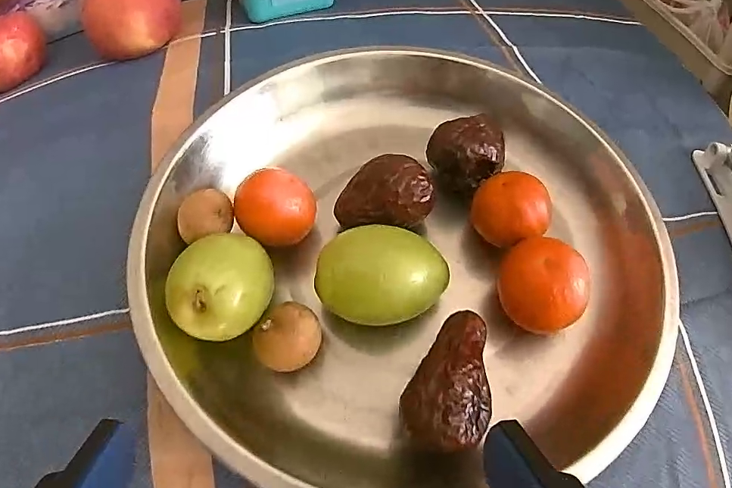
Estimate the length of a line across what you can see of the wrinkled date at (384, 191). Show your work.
Real size: about 4.0 cm
Opposite edges: (341, 192), (434, 190)
Size in the image = sqrt((434 - 341)^2 + (192 - 190)^2) = 93 px
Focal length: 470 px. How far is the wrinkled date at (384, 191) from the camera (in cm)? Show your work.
Depth = focal length * real size / size in the image = 470 * 4.0 / 93 = 20.2 cm
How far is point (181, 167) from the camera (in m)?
0.205
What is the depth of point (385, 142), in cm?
23.6
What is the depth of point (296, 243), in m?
0.212
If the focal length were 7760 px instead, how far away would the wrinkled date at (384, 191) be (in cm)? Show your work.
Depth = focal length * real size / size in the image = 7760 * 4.0 / 93 = 333.8 cm
